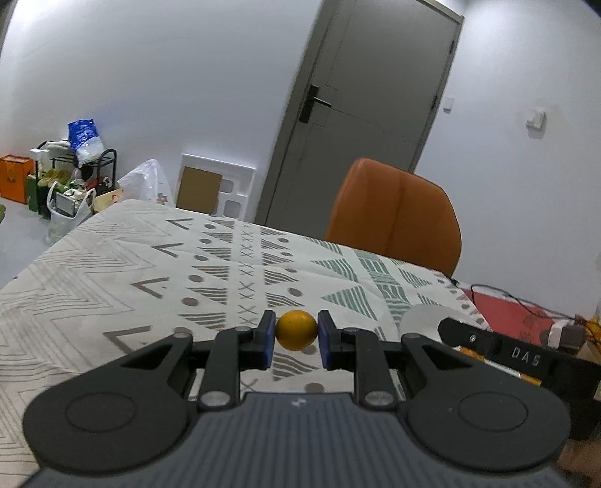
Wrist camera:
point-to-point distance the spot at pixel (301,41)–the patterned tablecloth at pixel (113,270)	156.2 cm
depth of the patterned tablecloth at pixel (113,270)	27.8 cm
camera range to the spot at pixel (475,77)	109.7 cm
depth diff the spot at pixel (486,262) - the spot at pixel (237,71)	-32.4 cm
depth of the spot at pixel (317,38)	124.4 cm
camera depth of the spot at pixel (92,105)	125.4 cm
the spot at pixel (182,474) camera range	3.4 cm
